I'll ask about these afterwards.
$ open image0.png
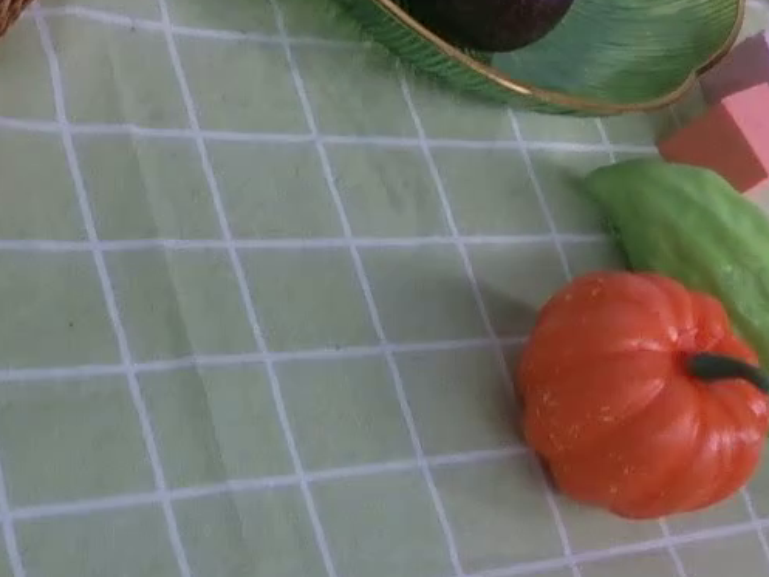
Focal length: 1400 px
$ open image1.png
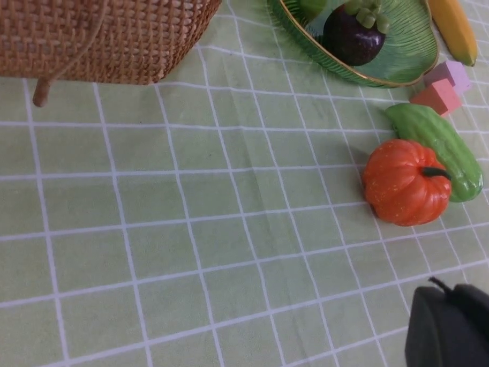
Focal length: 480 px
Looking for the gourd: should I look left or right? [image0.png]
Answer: right
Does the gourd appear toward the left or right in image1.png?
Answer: right
